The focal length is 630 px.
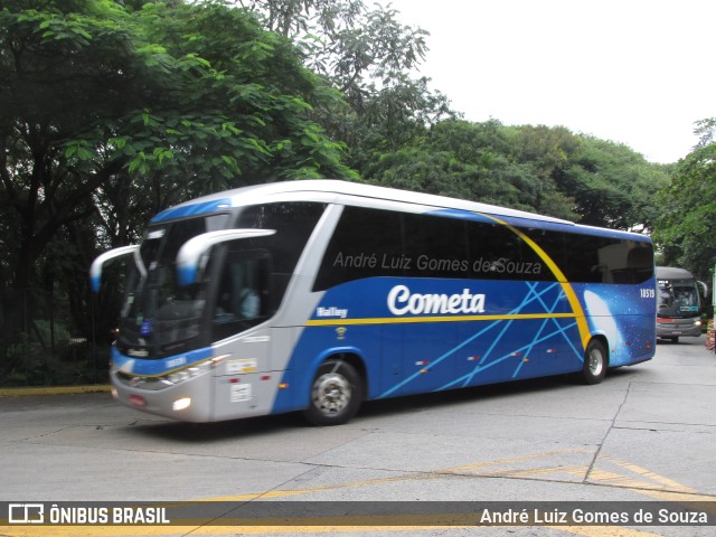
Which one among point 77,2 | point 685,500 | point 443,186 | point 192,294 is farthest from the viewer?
point 443,186

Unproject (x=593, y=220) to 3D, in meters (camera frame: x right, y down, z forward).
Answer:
(15.01, -3.03, 40.16)

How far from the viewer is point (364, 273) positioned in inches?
366

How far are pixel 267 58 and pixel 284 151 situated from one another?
6.68ft

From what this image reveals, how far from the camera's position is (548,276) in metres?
12.3

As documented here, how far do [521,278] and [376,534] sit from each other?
7.81 metres

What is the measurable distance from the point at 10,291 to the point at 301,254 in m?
10.2

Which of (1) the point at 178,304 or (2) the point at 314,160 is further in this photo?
(2) the point at 314,160

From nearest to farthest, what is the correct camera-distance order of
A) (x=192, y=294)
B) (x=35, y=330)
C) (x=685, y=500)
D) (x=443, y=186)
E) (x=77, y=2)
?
(x=685, y=500)
(x=192, y=294)
(x=77, y=2)
(x=35, y=330)
(x=443, y=186)

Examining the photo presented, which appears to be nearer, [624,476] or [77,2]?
[624,476]

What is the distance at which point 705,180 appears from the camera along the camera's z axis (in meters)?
25.9

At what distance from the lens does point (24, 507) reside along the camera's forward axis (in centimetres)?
542

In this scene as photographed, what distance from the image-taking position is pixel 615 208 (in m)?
39.2

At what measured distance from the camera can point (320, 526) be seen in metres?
4.91

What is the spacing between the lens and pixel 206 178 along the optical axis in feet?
36.8

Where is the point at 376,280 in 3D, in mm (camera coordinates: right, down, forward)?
(277, 177, 9469)

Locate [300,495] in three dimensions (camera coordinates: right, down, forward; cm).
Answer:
(-52, 204, 568)

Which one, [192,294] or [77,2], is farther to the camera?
[77,2]

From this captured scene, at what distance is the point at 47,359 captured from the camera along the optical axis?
49.1ft

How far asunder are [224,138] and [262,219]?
333 cm

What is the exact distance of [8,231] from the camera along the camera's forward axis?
17.5 m

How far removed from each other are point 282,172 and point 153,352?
16.8 ft

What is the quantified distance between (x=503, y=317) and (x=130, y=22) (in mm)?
8419
